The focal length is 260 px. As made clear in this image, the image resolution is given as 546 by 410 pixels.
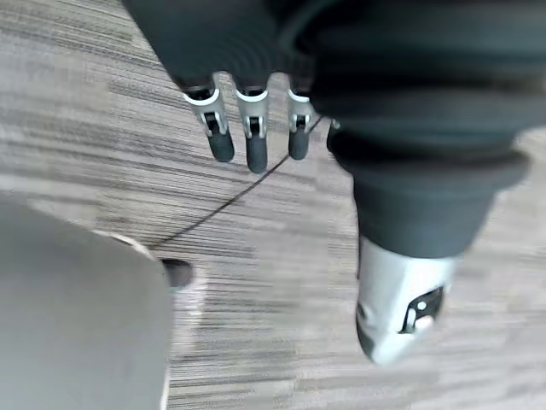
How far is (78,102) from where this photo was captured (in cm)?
49.7

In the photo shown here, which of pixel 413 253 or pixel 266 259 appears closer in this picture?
pixel 413 253

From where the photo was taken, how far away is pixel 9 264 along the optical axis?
135mm

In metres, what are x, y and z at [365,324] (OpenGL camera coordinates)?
(0.039, -0.052, -0.118)

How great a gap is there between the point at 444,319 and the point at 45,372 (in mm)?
974

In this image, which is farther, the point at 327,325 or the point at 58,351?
the point at 327,325

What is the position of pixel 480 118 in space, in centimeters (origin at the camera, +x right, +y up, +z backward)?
(4.3, 2.0, -5.5)

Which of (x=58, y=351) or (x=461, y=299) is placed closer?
(x=58, y=351)

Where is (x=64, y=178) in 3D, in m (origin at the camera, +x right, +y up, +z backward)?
(-0.406, 0.061, -0.481)

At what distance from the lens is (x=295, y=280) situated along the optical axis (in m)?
0.640

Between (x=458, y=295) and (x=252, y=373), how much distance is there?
709 millimetres

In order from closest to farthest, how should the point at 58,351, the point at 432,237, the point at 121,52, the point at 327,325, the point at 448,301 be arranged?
1. the point at 432,237
2. the point at 58,351
3. the point at 121,52
4. the point at 327,325
5. the point at 448,301

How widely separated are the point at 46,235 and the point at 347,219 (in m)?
0.638

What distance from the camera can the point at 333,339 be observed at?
0.665 meters

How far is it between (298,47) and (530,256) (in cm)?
140.2

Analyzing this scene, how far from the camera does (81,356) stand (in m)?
0.150

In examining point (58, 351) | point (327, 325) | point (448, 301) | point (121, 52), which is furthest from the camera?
point (448, 301)

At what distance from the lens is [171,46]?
6.8cm

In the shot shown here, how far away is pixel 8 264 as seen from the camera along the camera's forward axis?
134 millimetres

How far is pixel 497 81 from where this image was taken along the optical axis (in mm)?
57

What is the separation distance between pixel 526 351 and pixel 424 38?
140.1 cm

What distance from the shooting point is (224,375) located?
56.5 cm
